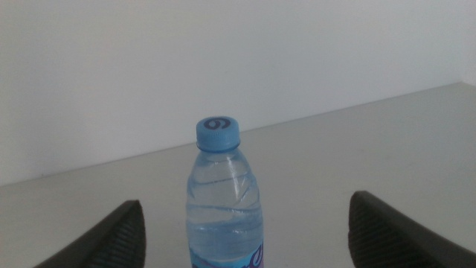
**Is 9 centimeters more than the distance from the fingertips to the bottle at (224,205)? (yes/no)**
no

